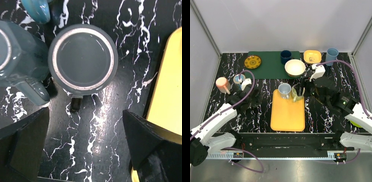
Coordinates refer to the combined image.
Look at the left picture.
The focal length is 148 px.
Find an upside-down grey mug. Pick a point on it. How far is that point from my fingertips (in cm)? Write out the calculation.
Where the fingertips would meet: pixel (86, 111), depth ~ 14.9 cm
Upside-down grey mug: pixel (82, 58), depth ~ 17.0 cm
Ahead = object depth - fingertip depth = 17.0 - 14.9 = 2.1 cm
Right of the fingertips ~ -0.5 cm
Down from the fingertips ~ -5.8 cm
Total distance = sqrt(ahead**2 + right**2 + down**2) = sqrt(2.1**2 + (-0.5)**2 + (-5.8)**2) = 6.2 cm
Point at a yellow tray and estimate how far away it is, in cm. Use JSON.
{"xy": [179, 95], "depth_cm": 26.7}
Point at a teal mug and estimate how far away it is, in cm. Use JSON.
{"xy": [4, 49], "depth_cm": 14.0}
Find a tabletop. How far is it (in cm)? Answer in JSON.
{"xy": [92, 151], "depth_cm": 27.4}
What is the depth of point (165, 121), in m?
0.271
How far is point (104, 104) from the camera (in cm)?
26.5
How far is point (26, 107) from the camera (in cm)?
25.9
